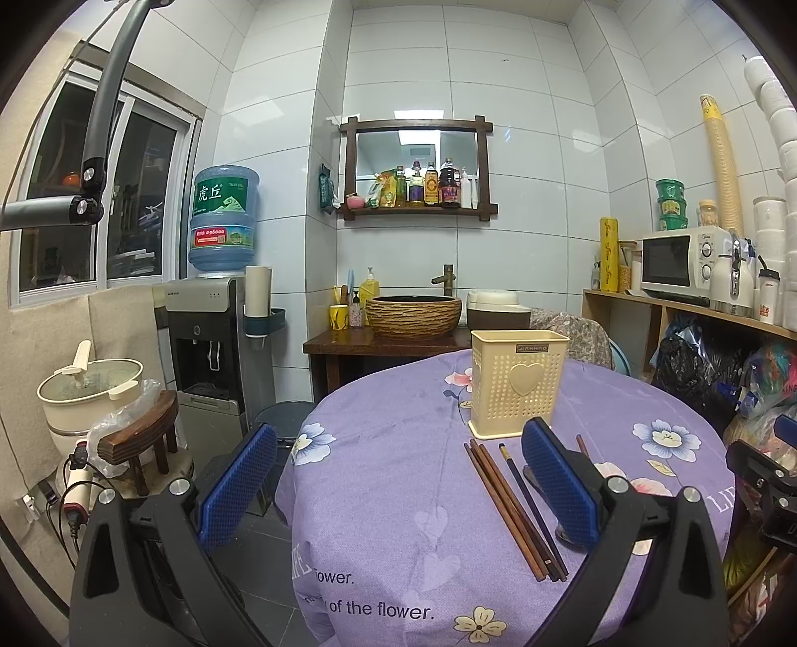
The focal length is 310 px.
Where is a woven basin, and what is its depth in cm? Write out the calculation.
Location: (408, 317)
Edge pixels: (368, 316), (459, 318)
Size in the image = √((459 - 368)² + (318 - 316)²) = 91 px
Real size ≈ 34.5 cm
Distance from the camera = focal length × real size / size in the image = 310 × 34.5 / 91 = 117.5 cm
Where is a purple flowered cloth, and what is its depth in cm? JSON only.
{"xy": [405, 553], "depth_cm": 22.8}
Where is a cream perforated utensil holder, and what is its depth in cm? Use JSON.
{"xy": [516, 365], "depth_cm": 40.5}
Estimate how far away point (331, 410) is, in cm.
52.5
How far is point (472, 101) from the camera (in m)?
1.253
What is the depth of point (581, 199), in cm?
130.2
